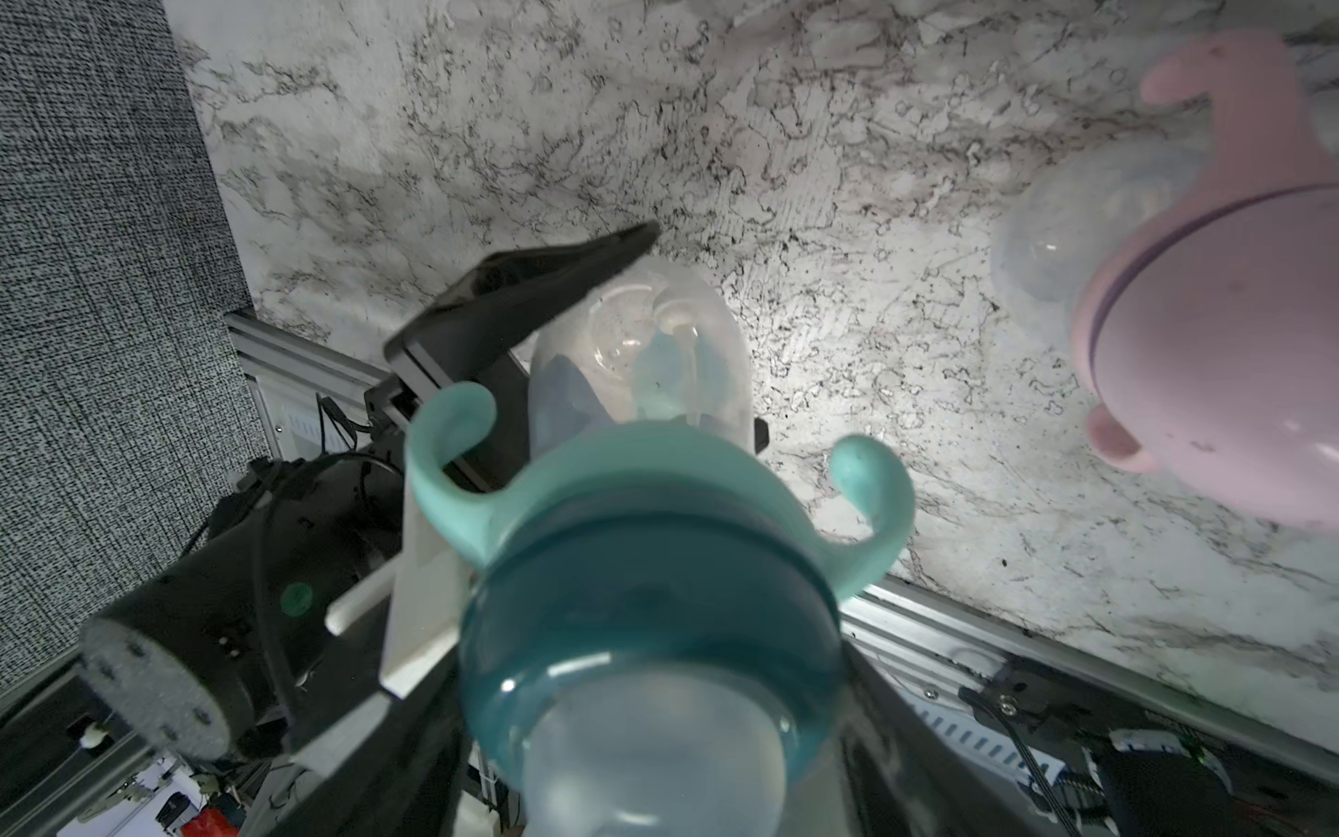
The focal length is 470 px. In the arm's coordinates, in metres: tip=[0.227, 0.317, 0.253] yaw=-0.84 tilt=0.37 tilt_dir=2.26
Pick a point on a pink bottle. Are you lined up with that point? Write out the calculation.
Pink bottle: pixel (1206, 312)
Going straight down, the gripper lands at: (794, 326)
Error right in the picture: about 0.104 m
Error up in the picture: about 0.059 m
Picture right, in the arm's axes = (cos(yaw), sin(yaw)) = (cos(-0.84), sin(-0.84)) = (0.667, -0.745)
Picture up, in the arm's axes = (-sin(yaw), cos(yaw)) = (0.745, 0.667)
Move = error right * picture right + error up * picture up = 0.104 * (0.667, -0.745) + 0.059 * (0.745, 0.667) = (0.113, -0.038) m
Goal = tip + move = (0.227, 0.317) + (0.113, -0.038) = (0.340, 0.279) m
Length of the move = sqrt(0.113^2 + (-0.038)^2) = 0.119 m
Lined up (within 0.02 m)? 0.119 >= 0.02, so no
